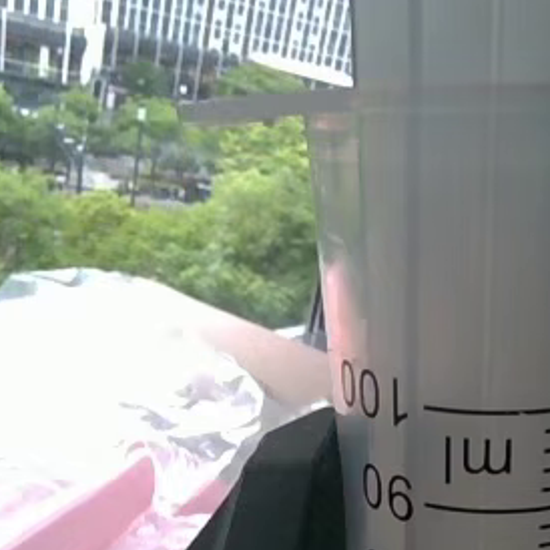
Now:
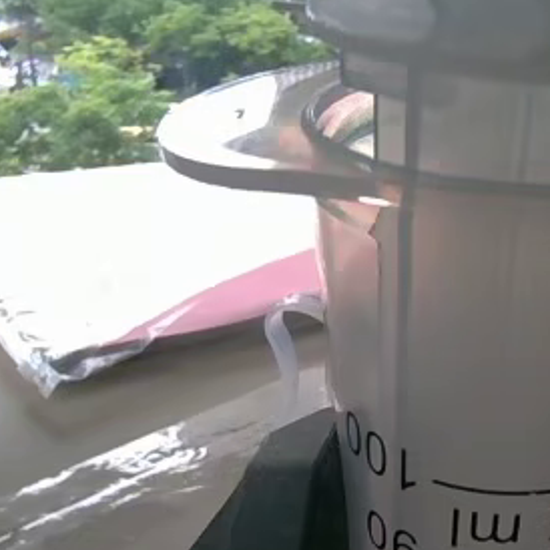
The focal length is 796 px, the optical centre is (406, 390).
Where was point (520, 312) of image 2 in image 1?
moved
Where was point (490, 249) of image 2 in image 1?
moved
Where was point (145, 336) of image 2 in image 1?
out of view
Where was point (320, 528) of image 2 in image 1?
on the gripper
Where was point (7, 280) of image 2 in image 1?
out of view
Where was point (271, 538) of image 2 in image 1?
on the gripper
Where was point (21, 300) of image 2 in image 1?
out of view
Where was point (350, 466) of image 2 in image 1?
on the gripper
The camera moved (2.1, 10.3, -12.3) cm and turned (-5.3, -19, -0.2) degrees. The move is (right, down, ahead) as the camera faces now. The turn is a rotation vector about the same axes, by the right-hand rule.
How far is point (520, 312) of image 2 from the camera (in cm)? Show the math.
Match in image 1: it moved, so can't triangulate
Depth by eye: about 6.4 cm
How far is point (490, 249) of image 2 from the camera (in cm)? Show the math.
Match in image 1: it moved, so can't triangulate
Depth by eye: about 6.2 cm
